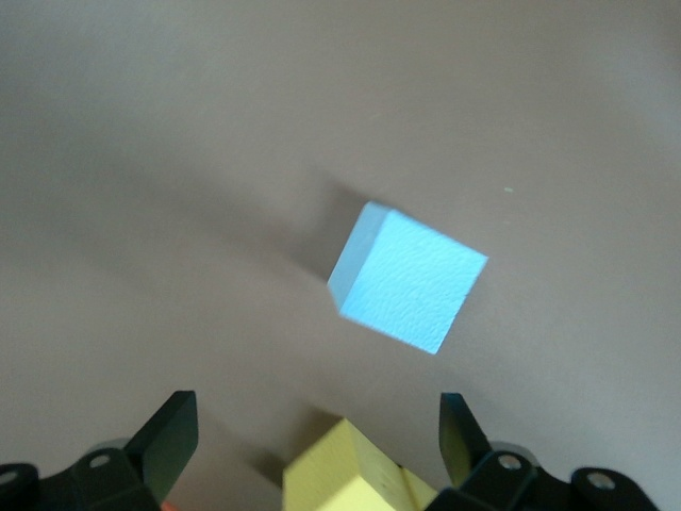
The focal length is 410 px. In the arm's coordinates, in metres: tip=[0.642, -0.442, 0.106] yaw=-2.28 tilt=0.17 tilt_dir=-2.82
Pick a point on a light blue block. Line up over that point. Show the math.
Light blue block: at (402, 277)
Spot straight below the gripper: (303, 325)
Gap right in the image ≈ 0.049 m
Gap up in the image ≈ 0.044 m
Image right, in the arm's axes = (cos(yaw), sin(yaw)) = (cos(-2.28), sin(-2.28)) = (-0.651, -0.759)
Image up, in the arm's axes = (-sin(yaw), cos(yaw)) = (0.759, -0.651)
Move = gap right * image right + gap up * image up = 0.049 * (-0.651, -0.759) + 0.044 * (0.759, -0.651) = (0.001, -0.066) m
Goal = tip + move = (0.642, -0.442) + (0.001, -0.066) = (0.643, -0.508) m
Length of the move = sqrt(0.001^2 + (-0.066)^2) = 0.066 m
Lined up to begin with (within 0.02 m)? 0.066 >= 0.02, so no
